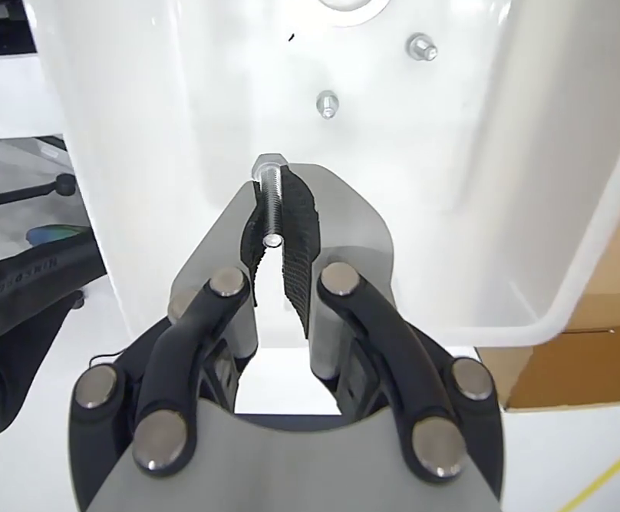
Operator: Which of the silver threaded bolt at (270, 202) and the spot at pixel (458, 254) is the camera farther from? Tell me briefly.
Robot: That would be the spot at pixel (458, 254).
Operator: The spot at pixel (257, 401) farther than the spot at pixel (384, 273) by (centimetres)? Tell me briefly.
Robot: The spot at pixel (257, 401) sits 29.5cm further back.
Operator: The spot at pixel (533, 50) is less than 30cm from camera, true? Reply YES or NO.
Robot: YES
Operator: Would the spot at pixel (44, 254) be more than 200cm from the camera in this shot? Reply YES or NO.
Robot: NO
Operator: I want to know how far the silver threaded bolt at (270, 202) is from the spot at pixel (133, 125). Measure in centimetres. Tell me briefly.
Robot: 13.2cm
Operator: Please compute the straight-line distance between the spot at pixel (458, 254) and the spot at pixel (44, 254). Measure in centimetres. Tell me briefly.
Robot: ~85.0cm
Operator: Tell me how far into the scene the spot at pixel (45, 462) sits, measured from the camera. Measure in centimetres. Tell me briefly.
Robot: 203.6cm.
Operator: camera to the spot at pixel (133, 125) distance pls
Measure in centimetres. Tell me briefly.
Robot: That's 20.2cm.
